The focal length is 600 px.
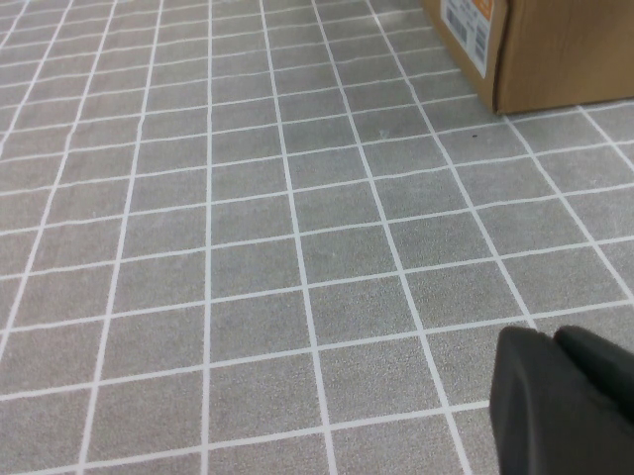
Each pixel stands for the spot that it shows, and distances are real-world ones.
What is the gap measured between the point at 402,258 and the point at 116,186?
18.6cm

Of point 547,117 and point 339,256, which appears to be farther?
point 547,117

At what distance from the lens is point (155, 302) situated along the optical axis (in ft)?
0.98

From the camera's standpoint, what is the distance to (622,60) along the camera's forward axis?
0.37 meters

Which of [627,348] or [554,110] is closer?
[627,348]

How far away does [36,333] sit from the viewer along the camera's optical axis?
28.9 centimetres

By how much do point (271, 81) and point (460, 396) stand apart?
297 millimetres

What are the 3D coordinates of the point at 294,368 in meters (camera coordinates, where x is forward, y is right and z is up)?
(0.261, -0.008, -0.051)

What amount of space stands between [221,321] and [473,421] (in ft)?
0.40

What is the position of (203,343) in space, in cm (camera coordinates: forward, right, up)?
(27.6, -5.0, -4.3)

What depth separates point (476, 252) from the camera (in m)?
0.30

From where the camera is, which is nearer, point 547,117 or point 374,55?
point 547,117

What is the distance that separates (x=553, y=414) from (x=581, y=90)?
35.5 centimetres

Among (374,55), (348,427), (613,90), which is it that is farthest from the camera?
(374,55)

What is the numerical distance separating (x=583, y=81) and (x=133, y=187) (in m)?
0.29

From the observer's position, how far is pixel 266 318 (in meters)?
0.28

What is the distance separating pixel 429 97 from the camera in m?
0.42

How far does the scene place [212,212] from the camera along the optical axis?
1.137ft

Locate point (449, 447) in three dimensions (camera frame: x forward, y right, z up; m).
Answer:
(0.228, 0.051, -0.075)

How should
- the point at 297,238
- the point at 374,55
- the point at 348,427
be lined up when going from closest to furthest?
the point at 348,427, the point at 297,238, the point at 374,55

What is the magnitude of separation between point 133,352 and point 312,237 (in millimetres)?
109

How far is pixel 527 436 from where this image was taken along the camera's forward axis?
0.238 feet

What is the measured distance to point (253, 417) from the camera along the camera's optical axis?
24.6 cm
